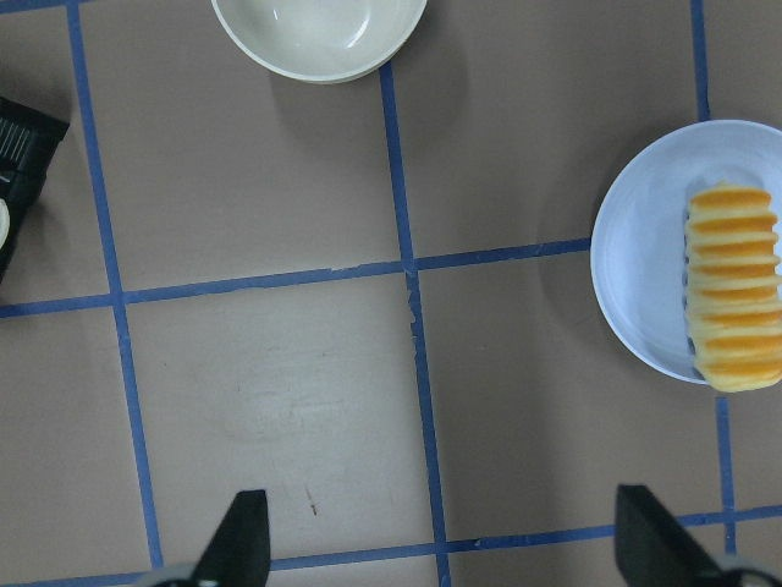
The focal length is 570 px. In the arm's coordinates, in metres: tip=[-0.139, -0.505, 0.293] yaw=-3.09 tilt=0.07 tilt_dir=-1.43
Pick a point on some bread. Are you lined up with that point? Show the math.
Bread: pixel (733, 300)
Where the gripper would land: (415, 350)
Gap right in the picture ≈ 0.225 m
Gap up in the picture ≈ 0.039 m
Picture right, in the arm's axes = (cos(yaw), sin(yaw)) = (cos(-3.09), sin(-3.09)) = (-0.999, -0.052)
Picture up, in the arm's axes = (-sin(yaw), cos(yaw)) = (0.052, -0.999)
Move = gap right × picture right + gap up × picture up = 0.225 × (-0.999, -0.052) + 0.039 × (0.052, -0.999) = (-0.223, -0.051) m
New position = tip + move = (-0.139, -0.505) + (-0.223, -0.051) = (-0.362, -0.556) m
Length of the move = √((-0.223)² + (-0.051)²) = 0.229 m
Lined up (within 0.02 m)? 0.229 ≥ 0.02, so no
